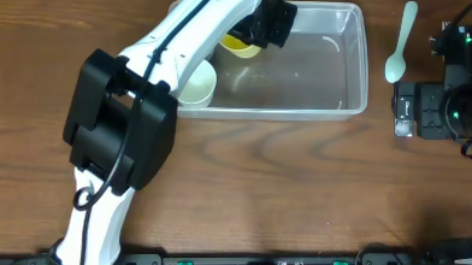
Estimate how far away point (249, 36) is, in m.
0.764
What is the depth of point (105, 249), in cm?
62.6
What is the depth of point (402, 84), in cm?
65.2
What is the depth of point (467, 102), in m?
0.584
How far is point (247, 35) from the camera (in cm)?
76.3
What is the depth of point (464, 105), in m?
0.590
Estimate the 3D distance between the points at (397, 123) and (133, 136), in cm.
33.4
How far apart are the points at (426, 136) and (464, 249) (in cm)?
17.9
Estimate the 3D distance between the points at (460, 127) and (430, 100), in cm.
5.3
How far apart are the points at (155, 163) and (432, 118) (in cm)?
32.7
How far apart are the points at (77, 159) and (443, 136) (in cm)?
40.8
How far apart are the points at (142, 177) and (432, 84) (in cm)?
34.9
